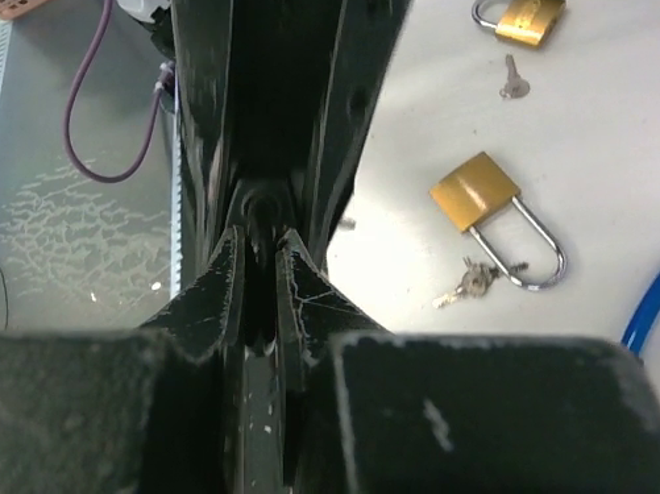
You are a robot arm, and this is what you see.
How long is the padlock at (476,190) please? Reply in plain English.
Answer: I'd guess 113 millimetres.
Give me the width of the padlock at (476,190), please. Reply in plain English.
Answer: Something like 47 millimetres.
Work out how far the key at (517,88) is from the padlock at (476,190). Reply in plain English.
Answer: ~101 millimetres
